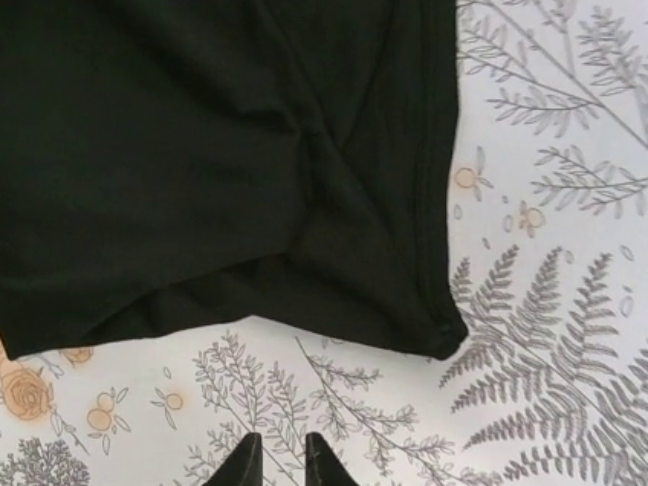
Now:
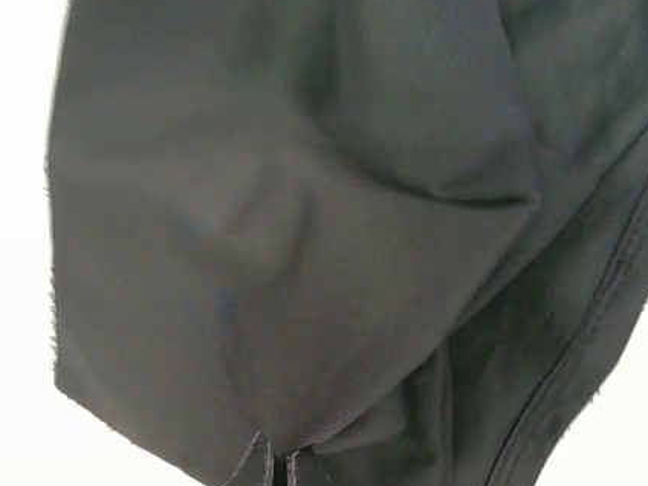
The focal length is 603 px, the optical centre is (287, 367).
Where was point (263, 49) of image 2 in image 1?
out of view
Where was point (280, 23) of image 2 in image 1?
out of view
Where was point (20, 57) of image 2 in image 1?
out of view
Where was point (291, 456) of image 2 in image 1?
on the gripper
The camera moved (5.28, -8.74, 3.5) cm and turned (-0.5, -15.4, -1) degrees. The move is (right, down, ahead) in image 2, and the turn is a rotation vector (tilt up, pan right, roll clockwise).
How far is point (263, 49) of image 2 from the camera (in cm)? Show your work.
Same point in image 1: out of view, so can't triangulate
Estimated depth ≈ 19.4 cm
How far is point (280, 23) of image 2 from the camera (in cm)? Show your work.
Same point in image 1: out of view, so can't triangulate
Estimated depth ≈ 19.0 cm
